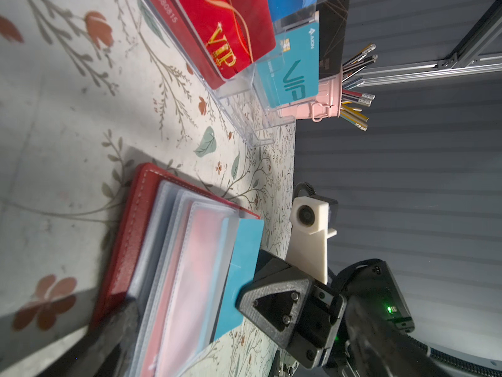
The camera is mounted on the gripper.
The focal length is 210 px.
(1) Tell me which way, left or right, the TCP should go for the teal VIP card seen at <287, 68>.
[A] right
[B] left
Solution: [A]
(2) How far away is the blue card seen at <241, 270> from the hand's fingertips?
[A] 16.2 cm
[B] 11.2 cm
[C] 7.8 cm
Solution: [C]
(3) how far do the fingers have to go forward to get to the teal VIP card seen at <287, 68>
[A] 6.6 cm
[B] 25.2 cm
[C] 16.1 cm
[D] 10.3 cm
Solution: [C]
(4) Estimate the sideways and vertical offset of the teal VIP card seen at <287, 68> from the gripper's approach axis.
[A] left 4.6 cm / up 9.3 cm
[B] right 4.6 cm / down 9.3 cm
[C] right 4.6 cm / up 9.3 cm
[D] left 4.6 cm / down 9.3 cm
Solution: [C]
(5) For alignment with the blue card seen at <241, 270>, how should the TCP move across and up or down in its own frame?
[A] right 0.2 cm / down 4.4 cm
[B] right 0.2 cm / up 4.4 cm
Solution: [A]
